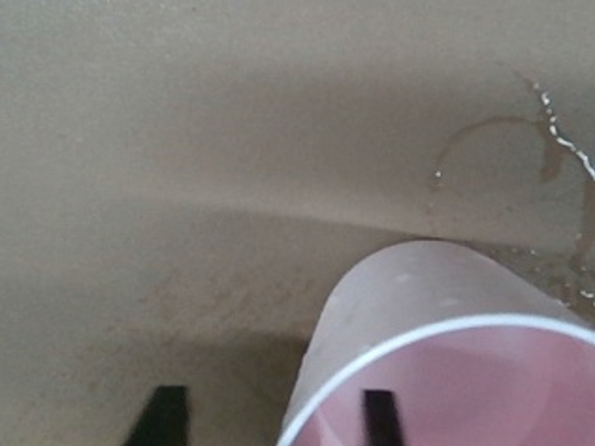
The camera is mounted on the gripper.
**If I'm looking through this camera, how far away is the cup at column 541, row 398?**
19.8 centimetres

**Estimate depth: the spot at column 32, row 174.**
19.8 centimetres

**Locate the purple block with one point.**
purple block not visible

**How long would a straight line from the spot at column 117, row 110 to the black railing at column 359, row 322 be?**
not in frame

**What's the straight distance from the spot at column 226, row 87 over to the spot at column 225, row 102?**
0.4 centimetres

